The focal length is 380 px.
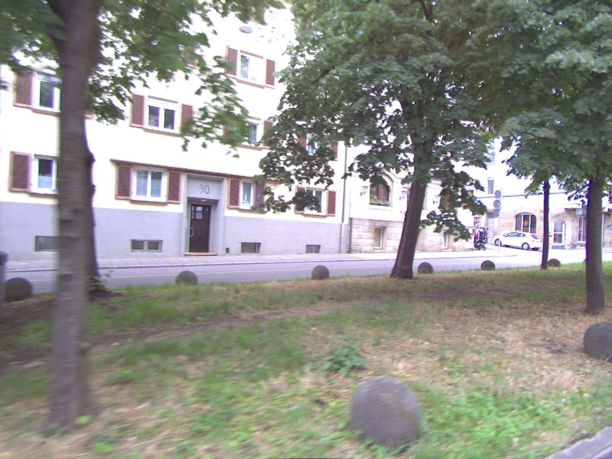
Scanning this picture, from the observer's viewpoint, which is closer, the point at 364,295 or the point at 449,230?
the point at 449,230

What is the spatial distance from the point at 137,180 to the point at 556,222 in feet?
130

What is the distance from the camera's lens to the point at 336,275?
33.6 feet

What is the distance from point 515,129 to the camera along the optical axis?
447 cm

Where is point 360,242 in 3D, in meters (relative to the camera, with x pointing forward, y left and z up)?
(22.17, -3.25, -0.74)

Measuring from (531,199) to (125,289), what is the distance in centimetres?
3793

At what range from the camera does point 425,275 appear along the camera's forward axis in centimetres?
1008

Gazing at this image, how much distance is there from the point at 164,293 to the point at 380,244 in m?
18.3

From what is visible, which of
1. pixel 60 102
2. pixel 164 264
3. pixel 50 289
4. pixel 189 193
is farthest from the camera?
pixel 189 193

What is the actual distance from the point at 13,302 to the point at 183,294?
8.64ft

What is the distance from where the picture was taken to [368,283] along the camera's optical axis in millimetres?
8050

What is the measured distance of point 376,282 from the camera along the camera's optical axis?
8.45 metres

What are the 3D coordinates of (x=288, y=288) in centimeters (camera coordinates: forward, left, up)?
(710, 32, -107)

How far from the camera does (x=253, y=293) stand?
6.50 meters

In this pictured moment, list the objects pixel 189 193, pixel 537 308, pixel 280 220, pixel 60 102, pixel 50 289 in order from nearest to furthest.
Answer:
pixel 60 102
pixel 537 308
pixel 50 289
pixel 189 193
pixel 280 220

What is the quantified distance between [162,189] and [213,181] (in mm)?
2312

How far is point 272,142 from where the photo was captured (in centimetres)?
789

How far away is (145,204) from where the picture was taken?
1653 cm

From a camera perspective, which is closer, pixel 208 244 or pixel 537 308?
pixel 537 308

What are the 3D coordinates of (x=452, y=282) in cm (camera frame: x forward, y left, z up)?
(883, -346, -121)

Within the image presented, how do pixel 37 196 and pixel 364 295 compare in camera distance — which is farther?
pixel 37 196

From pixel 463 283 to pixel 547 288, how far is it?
168 centimetres

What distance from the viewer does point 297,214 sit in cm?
2015
